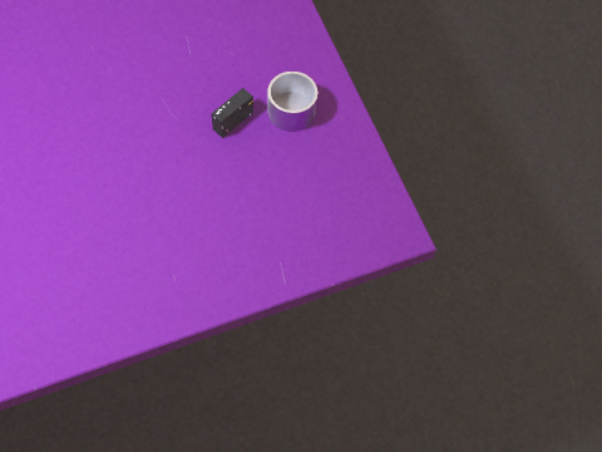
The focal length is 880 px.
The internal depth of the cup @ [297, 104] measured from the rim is 4.2cm.
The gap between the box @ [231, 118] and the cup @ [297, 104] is 1.9cm.
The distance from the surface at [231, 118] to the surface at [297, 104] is 9.8cm.
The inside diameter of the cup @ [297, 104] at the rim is 5.7cm.
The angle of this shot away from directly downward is 26 deg.
